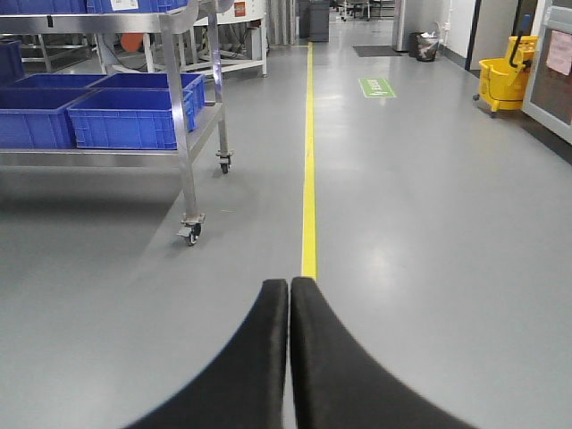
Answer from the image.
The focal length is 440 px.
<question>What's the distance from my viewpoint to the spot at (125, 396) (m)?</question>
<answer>1.21 m.</answer>
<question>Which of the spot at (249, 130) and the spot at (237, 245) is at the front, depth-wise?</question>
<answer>The spot at (237, 245).</answer>
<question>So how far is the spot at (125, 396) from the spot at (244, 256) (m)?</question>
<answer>0.71 m.</answer>
